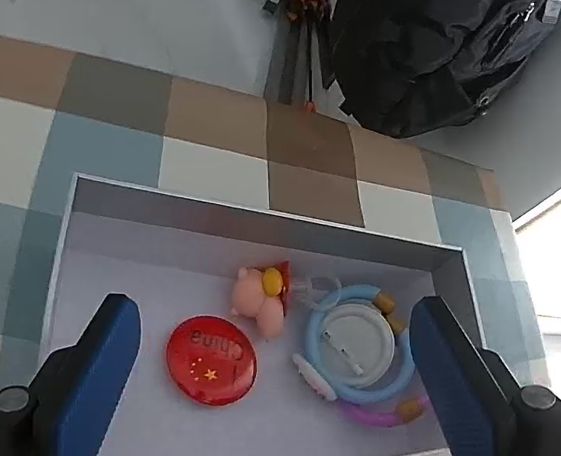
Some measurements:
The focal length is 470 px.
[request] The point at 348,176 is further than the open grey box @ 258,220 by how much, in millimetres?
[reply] 116 mm
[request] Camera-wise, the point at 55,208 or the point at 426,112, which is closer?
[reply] The point at 55,208
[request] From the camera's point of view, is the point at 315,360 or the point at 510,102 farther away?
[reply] The point at 510,102
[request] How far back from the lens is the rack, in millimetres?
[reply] Rack not visible
